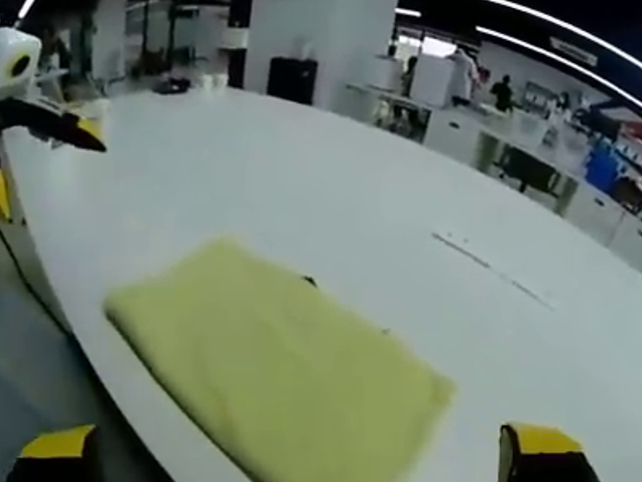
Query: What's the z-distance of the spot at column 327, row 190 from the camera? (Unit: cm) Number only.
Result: 70.5
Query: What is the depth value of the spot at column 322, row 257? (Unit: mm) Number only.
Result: 498
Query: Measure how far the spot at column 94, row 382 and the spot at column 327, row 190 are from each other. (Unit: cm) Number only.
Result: 55.5
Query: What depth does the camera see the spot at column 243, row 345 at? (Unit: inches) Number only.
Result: 13.2
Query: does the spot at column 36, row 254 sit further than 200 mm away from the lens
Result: Yes
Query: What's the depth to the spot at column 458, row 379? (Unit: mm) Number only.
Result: 346
